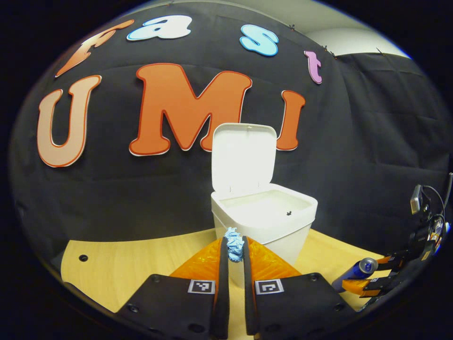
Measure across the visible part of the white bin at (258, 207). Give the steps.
True size ≈ 23.7 cm
Edges: (212, 192), (304, 194)
Size in the image = sqrt((304 - 212)^2 + (194 - 192)^2) = 92 px
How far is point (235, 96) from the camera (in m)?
0.444
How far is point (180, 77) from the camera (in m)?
0.330
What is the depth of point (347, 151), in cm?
67.1
